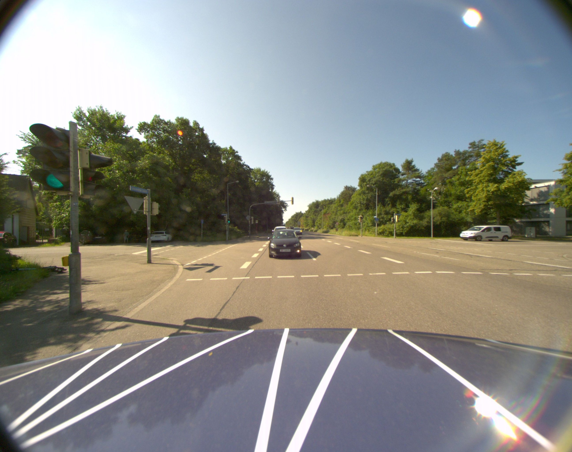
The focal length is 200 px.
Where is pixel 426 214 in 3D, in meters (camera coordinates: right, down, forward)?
(23.44, -2.29, 33.92)

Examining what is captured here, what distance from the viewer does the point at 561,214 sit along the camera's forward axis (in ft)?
115

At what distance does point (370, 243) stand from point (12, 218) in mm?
22378

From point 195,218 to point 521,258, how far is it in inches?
1418

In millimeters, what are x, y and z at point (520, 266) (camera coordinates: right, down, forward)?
(9916, 1610, 8524)

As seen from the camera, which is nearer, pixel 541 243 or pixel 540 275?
pixel 540 275

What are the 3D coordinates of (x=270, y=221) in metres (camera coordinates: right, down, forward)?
(-6.03, -2.40, 73.54)

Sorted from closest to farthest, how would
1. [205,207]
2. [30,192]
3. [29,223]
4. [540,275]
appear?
[30,192], [540,275], [29,223], [205,207]

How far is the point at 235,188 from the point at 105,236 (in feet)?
81.0

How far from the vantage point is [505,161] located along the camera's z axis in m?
25.0

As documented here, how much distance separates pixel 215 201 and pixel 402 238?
3610 centimetres

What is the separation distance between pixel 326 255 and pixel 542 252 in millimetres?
16523

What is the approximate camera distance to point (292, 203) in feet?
106

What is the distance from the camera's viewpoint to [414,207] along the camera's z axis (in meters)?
33.0

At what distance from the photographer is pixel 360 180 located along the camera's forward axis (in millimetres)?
44013

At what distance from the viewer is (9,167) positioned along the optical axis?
778cm

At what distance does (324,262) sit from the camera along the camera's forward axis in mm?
9092

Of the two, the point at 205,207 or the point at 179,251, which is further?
the point at 205,207

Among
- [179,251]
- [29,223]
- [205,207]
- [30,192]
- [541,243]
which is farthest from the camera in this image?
[205,207]

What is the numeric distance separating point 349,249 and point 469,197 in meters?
34.5

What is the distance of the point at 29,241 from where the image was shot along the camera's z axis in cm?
2282

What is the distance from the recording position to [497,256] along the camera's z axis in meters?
11.8

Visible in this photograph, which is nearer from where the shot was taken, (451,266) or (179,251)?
(451,266)
